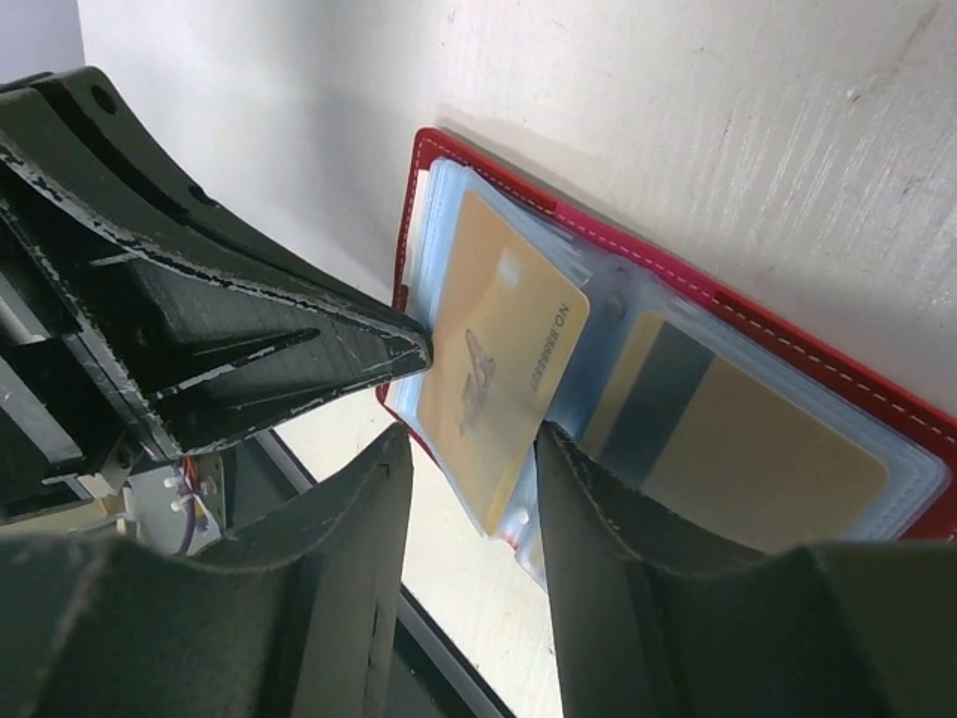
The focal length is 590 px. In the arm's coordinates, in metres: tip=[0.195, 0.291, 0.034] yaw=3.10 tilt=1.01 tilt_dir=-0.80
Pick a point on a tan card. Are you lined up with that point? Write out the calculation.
Tan card: pixel (513, 314)
Going straight down, the gripper lands at: (512, 423)
Offset right in the image ≈ 0.000 m
Offset up in the image ≈ 0.029 m
Image right, in the arm's axes = (cos(yaw), sin(yaw)) = (cos(3.10), sin(3.10)) = (-0.999, 0.042)
Image up, in the arm's axes = (-sin(yaw), cos(yaw)) = (-0.042, -0.999)
Move = offset right × image right + offset up × image up = 0.000 × (-0.999, 0.042) + 0.029 × (-0.042, -0.999) = (-0.001, -0.029) m
Goal = tip + move = (0.195, 0.291) + (-0.001, -0.029) = (0.194, 0.262) m
Distance to move = √((-0.001)² + (-0.029)²) = 0.029 m
Lined up (within 0.02 m)? 0.029 ≥ 0.02, so no
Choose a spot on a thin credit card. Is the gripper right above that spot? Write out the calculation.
Thin credit card: pixel (682, 425)
Going straight down, the gripper lands at: (512, 423)
Offset right in the image ≈ 0.046 m
Offset up in the image ≈ 0.011 m
Image right, in the arm's axes = (cos(yaw), sin(yaw)) = (cos(3.10), sin(3.10)) = (-0.999, 0.042)
Image up, in the arm's axes = (-sin(yaw), cos(yaw)) = (-0.042, -0.999)
Move = offset right × image right + offset up × image up = 0.046 × (-0.999, 0.042) + 0.011 × (-0.042, -0.999) = (-0.046, -0.009) m
Goal = tip + move = (0.195, 0.291) + (-0.046, -0.009) = (0.149, 0.282) m
Distance to move = √((-0.046)² + (-0.009)²) = 0.047 m
Lined up (within 0.02 m)? 0.047 ≥ 0.02, so no
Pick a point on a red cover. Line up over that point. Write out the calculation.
Red cover: pixel (924, 425)
Going straight down, the gripper lands at: (512, 423)
Offset right in the image ≈ 0.086 m
Offset up in the image ≈ 0.021 m
Image right, in the arm's axes = (cos(yaw), sin(yaw)) = (cos(3.10), sin(3.10)) = (-0.999, 0.042)
Image up, in the arm's axes = (-sin(yaw), cos(yaw)) = (-0.042, -0.999)
Move = offset right × image right + offset up × image up = 0.086 × (-0.999, 0.042) + 0.021 × (-0.042, -0.999) = (-0.087, -0.017) m
Goal = tip + move = (0.195, 0.291) + (-0.087, -0.017) = (0.108, 0.274) m
Distance to move = √((-0.087)² + (-0.017)²) = 0.089 m
Lined up already (within 0.02 m)? 0.089 ≥ 0.02, so no
